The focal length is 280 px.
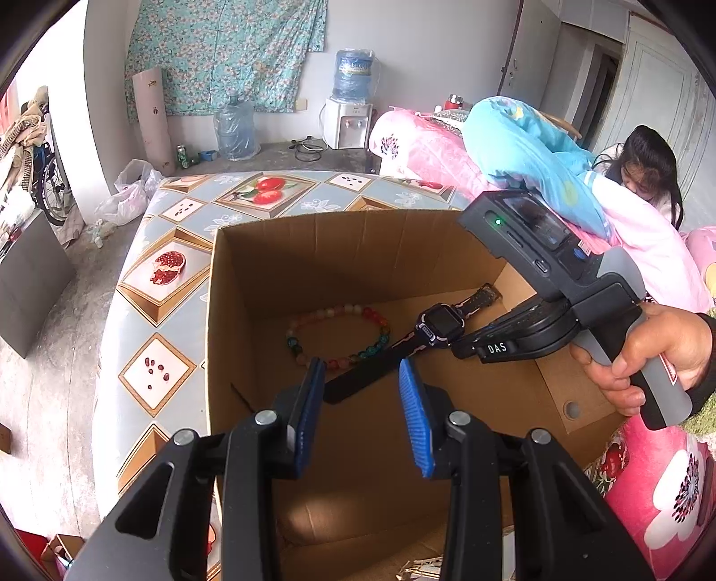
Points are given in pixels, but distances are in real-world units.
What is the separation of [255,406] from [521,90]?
3110mm

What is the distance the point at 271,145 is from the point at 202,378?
1.995 m

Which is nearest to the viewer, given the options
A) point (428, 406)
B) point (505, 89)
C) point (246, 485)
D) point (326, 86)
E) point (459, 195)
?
point (246, 485)

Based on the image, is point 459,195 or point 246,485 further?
point 459,195

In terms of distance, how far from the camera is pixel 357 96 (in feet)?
4.778

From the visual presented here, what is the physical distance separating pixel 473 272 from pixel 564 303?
0.181 metres

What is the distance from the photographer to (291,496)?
16.1cm

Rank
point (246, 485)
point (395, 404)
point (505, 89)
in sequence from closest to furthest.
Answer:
point (246, 485) < point (395, 404) < point (505, 89)

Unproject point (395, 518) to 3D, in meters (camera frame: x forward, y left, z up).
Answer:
(0.157, -0.028, -0.163)

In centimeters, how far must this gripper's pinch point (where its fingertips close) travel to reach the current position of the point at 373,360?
10.7

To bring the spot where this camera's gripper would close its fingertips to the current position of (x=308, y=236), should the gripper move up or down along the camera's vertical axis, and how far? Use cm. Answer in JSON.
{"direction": "up", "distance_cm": 8.3}

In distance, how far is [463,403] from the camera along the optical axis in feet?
0.731

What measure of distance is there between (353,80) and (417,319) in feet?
5.988

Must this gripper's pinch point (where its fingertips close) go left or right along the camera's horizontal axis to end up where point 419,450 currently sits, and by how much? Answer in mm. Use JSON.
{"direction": "right", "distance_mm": 19}

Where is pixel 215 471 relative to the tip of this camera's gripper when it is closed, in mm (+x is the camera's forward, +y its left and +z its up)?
(-67, 43, -17)

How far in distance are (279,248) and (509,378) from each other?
0.248 meters

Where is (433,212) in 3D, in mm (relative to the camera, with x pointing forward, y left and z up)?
(212, -62, 73)

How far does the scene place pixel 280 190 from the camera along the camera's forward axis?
1.340ft

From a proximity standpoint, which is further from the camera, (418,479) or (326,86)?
(326,86)

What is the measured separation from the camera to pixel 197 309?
25.2 centimetres

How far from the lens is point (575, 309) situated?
0.345ft

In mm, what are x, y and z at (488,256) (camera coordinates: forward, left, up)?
(272, -142, 48)

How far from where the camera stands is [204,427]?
18.2cm

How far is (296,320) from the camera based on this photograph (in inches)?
9.98

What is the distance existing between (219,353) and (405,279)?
188mm

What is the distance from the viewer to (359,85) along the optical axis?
1.384 metres
